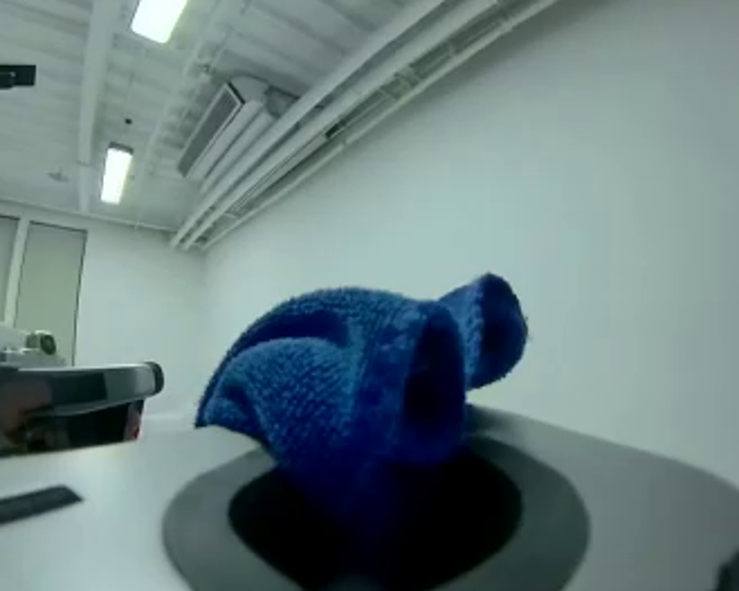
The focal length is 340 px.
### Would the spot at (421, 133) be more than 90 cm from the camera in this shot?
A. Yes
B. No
A

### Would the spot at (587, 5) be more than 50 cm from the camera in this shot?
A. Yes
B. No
A

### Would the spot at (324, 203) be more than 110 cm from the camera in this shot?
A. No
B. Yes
B

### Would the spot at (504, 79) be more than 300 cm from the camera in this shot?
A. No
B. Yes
A

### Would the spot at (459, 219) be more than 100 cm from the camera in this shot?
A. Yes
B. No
A

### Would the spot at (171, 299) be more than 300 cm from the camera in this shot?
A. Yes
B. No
A

